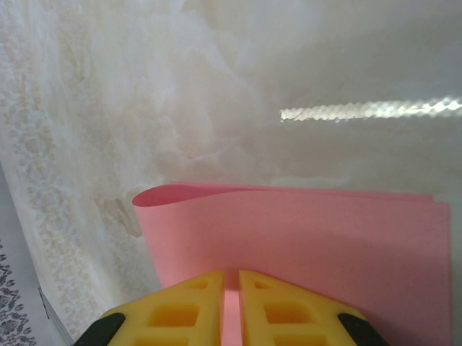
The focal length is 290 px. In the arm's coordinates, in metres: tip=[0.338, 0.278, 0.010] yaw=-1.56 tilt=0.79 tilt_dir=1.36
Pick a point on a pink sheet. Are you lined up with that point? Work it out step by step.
Pink sheet: pixel (371, 250)
Going straight down, the gripper lands at: (239, 279)
Gap right in the picture ≈ 0.038 m
Gap up in the picture ≈ 0.028 m
Picture right, in the arm's axes = (cos(yaw), sin(yaw)) = (cos(-1.56), sin(-1.56)) = (0.011, -1.000)
Picture up, in the arm's axes = (-sin(yaw), cos(yaw)) = (1.000, 0.011)
Move = gap right × picture right + gap up × picture up = 0.038 × (0.011, -1.000) + 0.028 × (1.000, 0.011) = (0.028, -0.038) m
New position = tip + move = (0.338, 0.278) + (0.028, -0.038) = (0.366, 0.240) m
Distance to move = √(0.028² + (-0.038)²) = 0.047 m
Lined up (within 0.02 m)? 0.047 ≥ 0.02, so no
